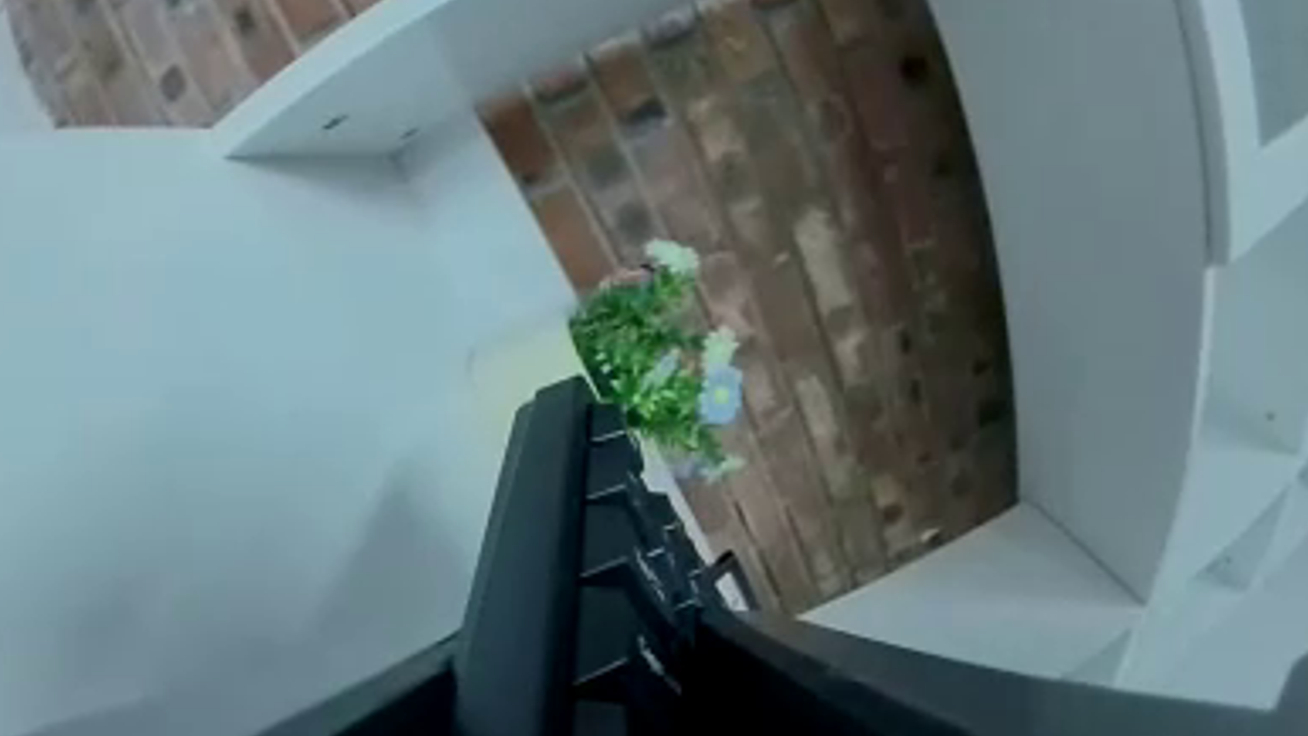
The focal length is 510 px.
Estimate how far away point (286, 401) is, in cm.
17.5
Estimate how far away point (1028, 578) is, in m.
0.475
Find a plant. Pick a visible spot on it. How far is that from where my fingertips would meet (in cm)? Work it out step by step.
Where the fingertips would meet: at (633, 597), depth ≈ 11.0 cm
Plant: at (672, 378), depth ≈ 32.0 cm
Ahead = object depth - fingertip depth = 32.0 - 11.0 = 21.0 cm
Right of the fingertips ≈ 3.9 cm
Down from the fingertips ≈ -4.4 cm
Total distance = √(ahead² + right² + down²) = √(21.0² + 3.9² + (-4.4)²) = 21.8 cm
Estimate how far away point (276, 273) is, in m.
0.198
